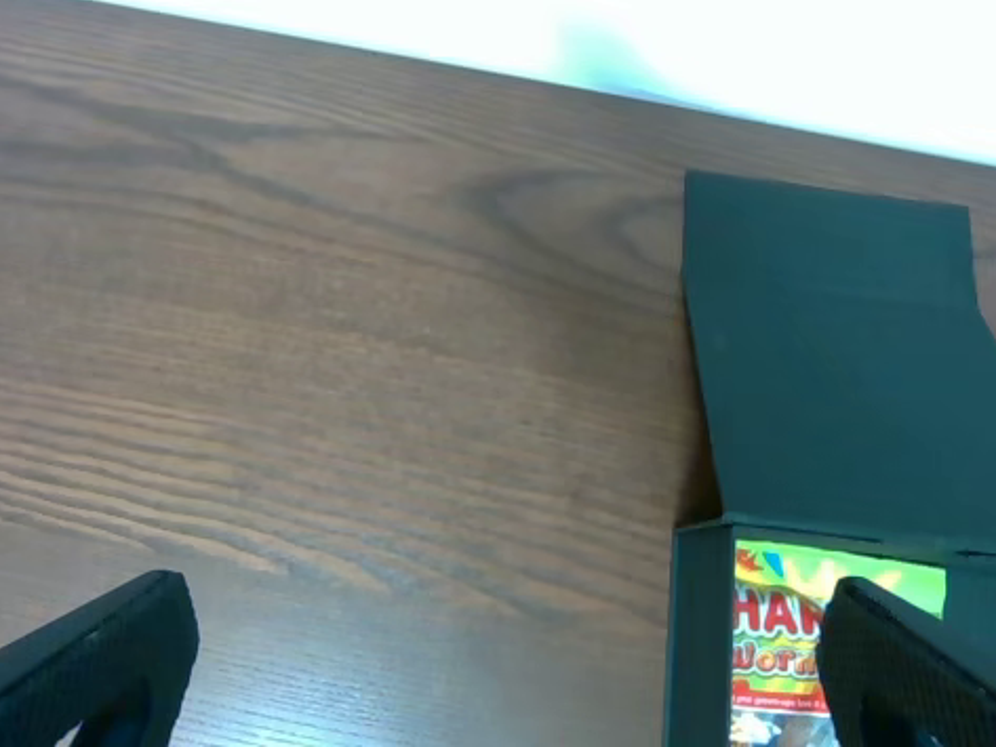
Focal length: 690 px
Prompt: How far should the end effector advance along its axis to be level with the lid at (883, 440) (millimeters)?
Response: 242 millimeters

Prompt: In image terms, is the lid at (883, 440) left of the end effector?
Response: No

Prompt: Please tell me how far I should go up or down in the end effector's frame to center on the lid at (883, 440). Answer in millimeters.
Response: Down: 124 millimeters

